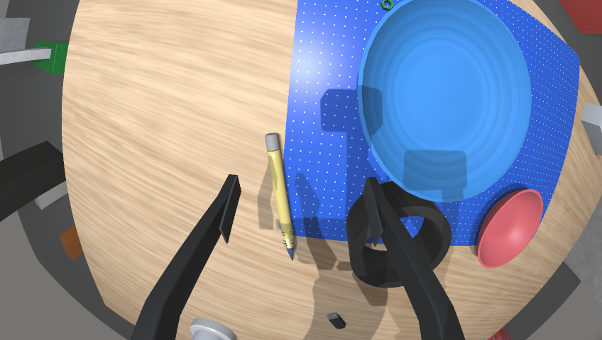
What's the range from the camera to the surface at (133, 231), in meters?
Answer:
0.266 m
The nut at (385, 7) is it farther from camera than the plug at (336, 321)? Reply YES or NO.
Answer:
NO
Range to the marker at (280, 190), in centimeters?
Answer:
20.5 cm
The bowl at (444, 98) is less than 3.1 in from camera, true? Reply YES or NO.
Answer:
NO
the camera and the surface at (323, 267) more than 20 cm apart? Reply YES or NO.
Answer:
YES
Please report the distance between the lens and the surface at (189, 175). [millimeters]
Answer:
221 mm
